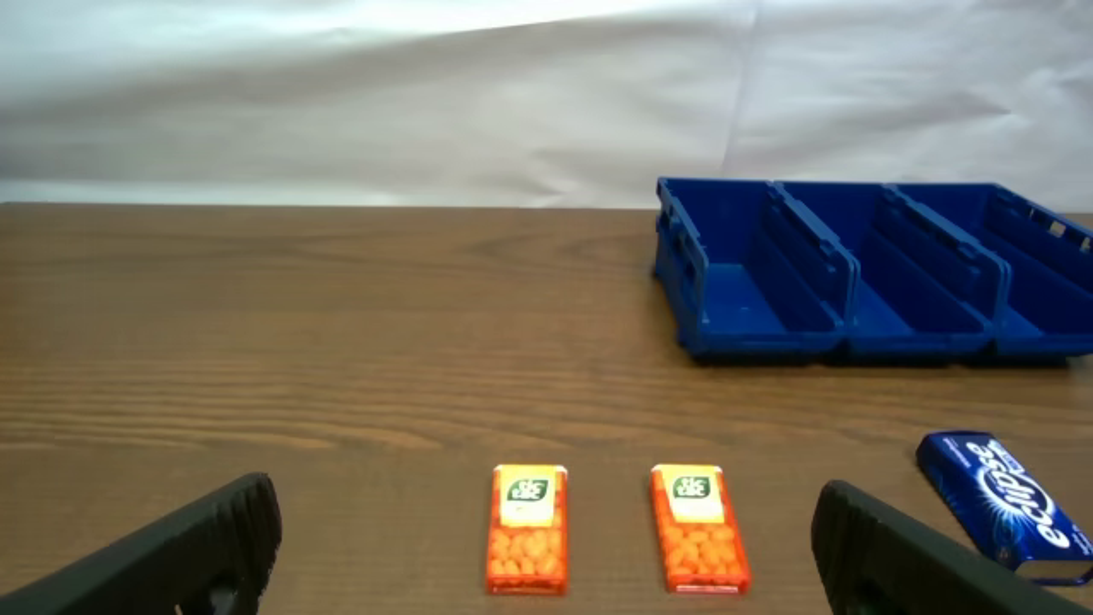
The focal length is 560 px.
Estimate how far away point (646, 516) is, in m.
0.28
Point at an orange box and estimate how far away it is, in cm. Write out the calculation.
Position in the image: (530, 523)
Edge pixels: (489, 529), (566, 529)
Span in the image = 566 − 489 = 77 px
True span ≈ 3.7 cm
Depth = focal length × true span ÷ span in the image = 560 × 3.7 ÷ 77 = 26.9 cm
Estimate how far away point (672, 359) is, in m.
0.39
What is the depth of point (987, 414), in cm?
35.1
